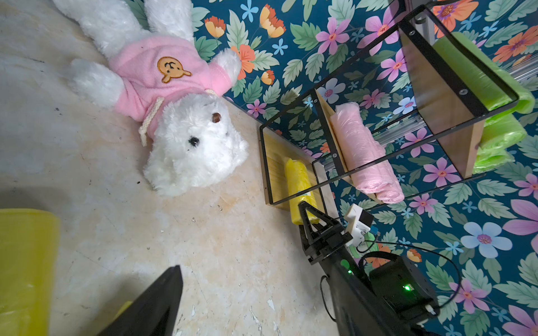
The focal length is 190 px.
Q1. In the approach direction, what's the distance between the fingertips and the yellow roll at (296, 172)? (in m) Digits only.
A1. 0.332

Q2. Estimate how far the yellow roll at (296, 172) sits to the left or right of the gripper tips. (in m) Digits only. Count right as positive.
A2. 0.085

Q3. Depth estimate for the outermost pink roll at (354, 135), please. (in m) Digits only.
A3. 0.341

Q4. sideways offset the outermost pink roll at (354, 135) vs gripper
(in m) Digits only. Use signs: + is right.
A4. 0.171

